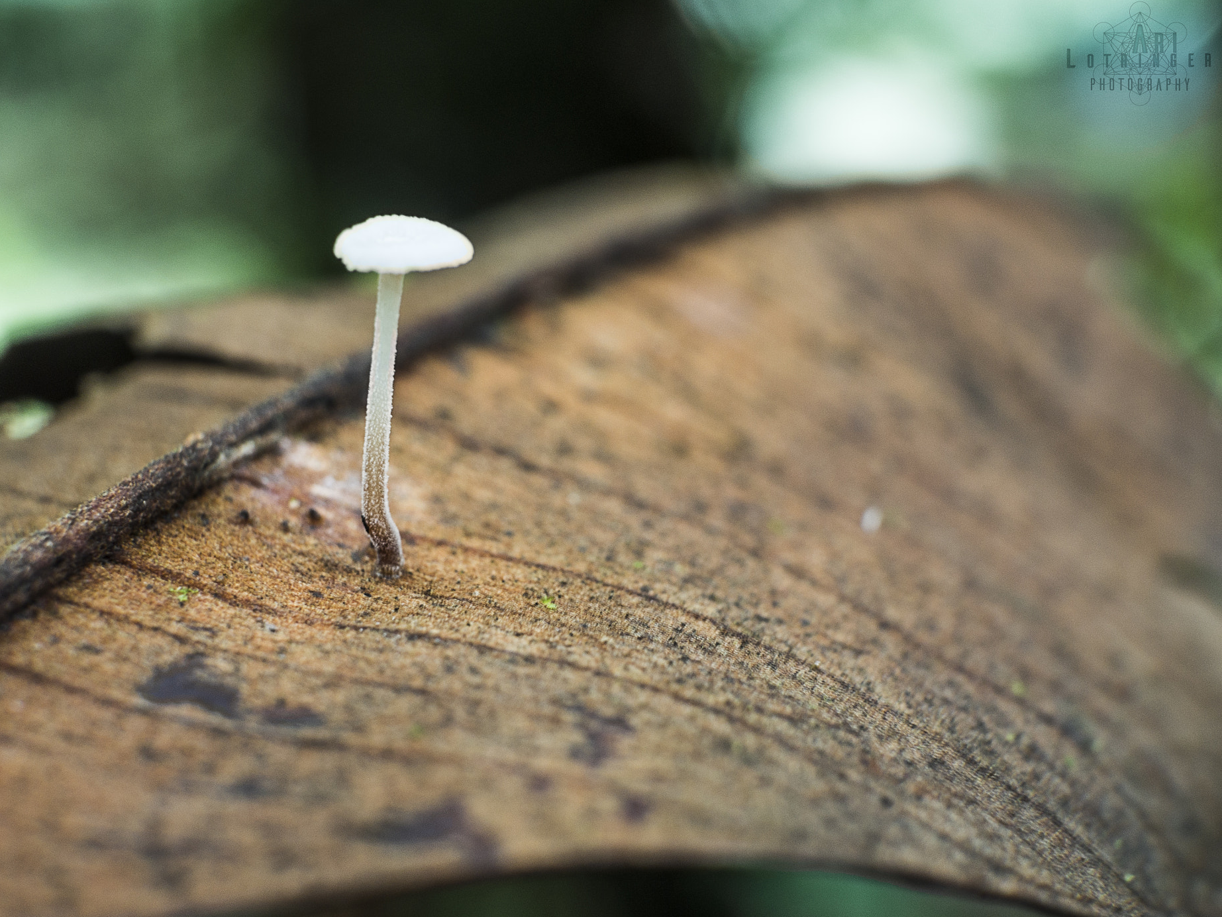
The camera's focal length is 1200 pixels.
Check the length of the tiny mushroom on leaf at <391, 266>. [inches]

0.5 in, roughly.

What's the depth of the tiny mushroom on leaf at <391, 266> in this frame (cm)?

The camera is 4.1 cm from the tiny mushroom on leaf at <391, 266>.

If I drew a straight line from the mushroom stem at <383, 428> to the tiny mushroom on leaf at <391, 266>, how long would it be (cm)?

Best guess: 0.6 cm.

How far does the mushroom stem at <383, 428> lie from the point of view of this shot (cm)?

Its depth is about 4.3 cm.

